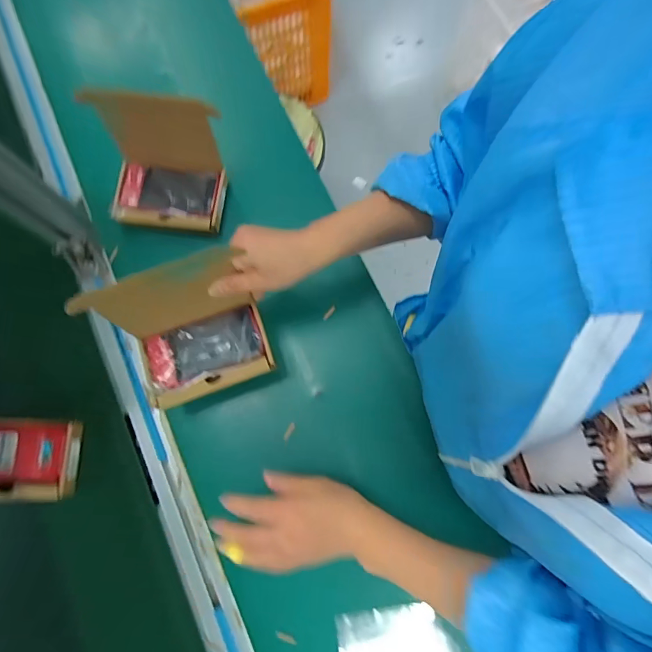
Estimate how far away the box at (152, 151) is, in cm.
48.8
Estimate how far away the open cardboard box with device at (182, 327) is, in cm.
39.8
